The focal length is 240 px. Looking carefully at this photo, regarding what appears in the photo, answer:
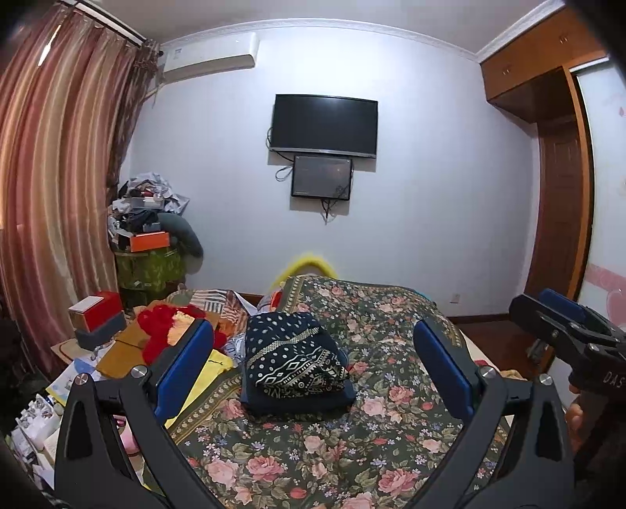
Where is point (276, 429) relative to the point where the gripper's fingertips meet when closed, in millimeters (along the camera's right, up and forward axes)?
(-74, -320, 253)

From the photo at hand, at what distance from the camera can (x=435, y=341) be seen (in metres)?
0.09

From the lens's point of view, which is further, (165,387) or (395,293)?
(395,293)

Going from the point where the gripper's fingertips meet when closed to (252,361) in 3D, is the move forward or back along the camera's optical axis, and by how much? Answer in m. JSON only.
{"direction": "forward", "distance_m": 0.288}

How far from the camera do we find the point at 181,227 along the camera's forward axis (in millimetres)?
1506

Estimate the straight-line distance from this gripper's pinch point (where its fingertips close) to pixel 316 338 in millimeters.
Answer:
453

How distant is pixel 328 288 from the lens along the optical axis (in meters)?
0.97

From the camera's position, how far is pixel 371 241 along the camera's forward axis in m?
1.72

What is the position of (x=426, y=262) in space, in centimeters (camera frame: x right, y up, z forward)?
(88.6, -7.5, 174.9)

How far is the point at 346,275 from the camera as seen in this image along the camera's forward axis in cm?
178.2

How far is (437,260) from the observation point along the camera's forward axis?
1.74 metres

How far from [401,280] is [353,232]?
54.3 centimetres

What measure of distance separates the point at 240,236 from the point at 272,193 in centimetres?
40.2

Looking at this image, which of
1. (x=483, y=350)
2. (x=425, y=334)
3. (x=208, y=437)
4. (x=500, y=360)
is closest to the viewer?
(x=425, y=334)

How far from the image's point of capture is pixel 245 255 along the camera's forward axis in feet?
5.78

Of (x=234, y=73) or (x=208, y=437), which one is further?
(x=234, y=73)

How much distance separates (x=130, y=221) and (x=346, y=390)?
1647mm

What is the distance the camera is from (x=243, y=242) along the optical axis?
5.713ft

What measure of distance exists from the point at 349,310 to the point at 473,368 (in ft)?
2.74

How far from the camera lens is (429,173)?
159.8 centimetres

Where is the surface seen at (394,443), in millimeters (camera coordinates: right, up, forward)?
(148, -349, 321)

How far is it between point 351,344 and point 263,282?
1156 mm

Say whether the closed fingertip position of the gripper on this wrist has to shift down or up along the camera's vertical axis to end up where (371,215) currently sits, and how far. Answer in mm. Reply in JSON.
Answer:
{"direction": "up", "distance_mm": 303}

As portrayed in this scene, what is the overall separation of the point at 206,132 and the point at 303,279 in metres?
1.42

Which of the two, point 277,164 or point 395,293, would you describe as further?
point 277,164

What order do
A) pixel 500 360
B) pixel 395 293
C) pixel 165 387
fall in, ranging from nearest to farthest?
pixel 165 387, pixel 395 293, pixel 500 360

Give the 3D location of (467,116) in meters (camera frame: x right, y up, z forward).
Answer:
(1.289, 1.139, 1.472)
